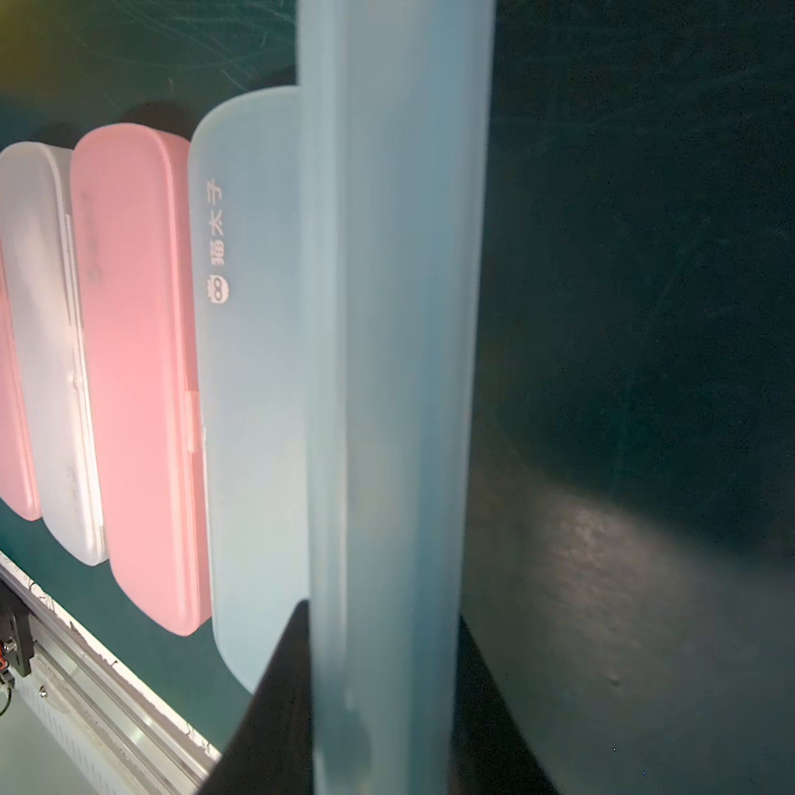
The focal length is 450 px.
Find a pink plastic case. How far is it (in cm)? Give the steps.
Location: (128, 169)
Edges: (128, 124), (151, 617)
Size in pixels = √((151 − 128)² + (617 − 124)²) = 494 px
Actual size ≈ 21.4 cm
Distance = focal length × actual size / size in pixels = 450 × 21.4 / 494 = 19.5 cm
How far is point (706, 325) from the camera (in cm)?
10.1
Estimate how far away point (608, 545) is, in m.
0.120
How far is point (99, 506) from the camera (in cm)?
24.8
